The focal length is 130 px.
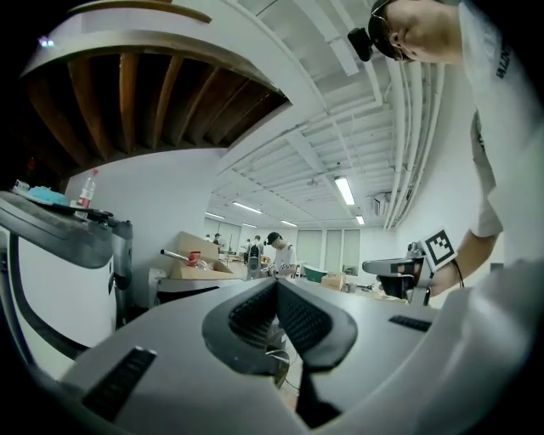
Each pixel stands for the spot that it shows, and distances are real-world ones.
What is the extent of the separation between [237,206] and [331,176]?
3189 mm

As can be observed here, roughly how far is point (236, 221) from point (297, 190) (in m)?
2.905

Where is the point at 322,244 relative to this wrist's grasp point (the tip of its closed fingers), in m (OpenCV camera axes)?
(2.185, 1.217, 5.359)

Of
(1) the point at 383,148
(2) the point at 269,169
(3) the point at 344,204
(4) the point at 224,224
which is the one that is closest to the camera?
(1) the point at 383,148

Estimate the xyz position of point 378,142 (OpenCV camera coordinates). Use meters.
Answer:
(1.431, -1.006, 1.312)

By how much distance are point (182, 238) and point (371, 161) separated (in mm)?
2944

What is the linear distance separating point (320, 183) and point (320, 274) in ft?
13.402

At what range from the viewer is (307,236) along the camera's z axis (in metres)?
5.985

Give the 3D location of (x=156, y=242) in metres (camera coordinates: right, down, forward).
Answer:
(-1.333, 0.305, 1.152)

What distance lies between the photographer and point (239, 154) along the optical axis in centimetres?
175.6

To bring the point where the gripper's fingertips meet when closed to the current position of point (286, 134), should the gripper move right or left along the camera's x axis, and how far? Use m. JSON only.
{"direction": "right", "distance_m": 0.142}

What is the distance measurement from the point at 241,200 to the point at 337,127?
3.589m

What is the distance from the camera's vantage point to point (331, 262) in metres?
5.075

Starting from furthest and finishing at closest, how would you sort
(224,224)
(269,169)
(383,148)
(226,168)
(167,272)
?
(224,224)
(269,169)
(226,168)
(383,148)
(167,272)

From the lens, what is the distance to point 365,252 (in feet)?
14.324

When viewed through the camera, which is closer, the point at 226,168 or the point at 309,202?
the point at 226,168

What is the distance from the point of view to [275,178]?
9.191 feet

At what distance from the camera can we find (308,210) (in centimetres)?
441.0

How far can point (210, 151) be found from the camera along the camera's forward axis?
5.449ft

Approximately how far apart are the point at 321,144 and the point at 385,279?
6.310 ft

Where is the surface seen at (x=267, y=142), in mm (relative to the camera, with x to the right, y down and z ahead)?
(-79, -930, 1484)

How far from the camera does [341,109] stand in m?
0.872

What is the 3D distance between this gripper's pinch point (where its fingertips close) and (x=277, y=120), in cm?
145.7

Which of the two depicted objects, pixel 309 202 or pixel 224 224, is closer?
pixel 309 202

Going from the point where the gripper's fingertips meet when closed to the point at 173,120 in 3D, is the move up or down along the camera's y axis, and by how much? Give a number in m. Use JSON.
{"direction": "up", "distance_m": 0.956}

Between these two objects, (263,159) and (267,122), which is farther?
(263,159)

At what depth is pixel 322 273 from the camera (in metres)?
5.008
